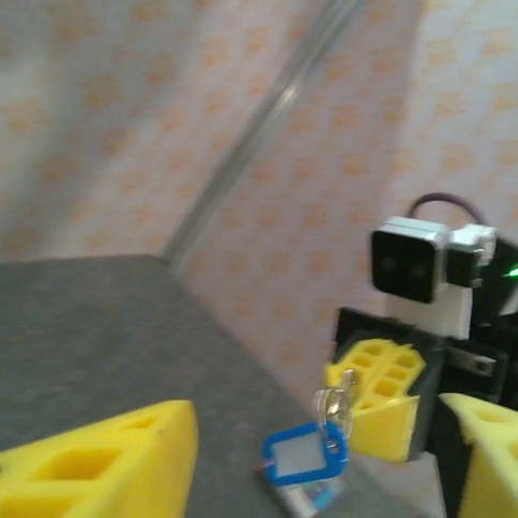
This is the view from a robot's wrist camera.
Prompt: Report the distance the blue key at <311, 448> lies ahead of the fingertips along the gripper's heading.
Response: Roughly 0.056 m ahead of the tips.

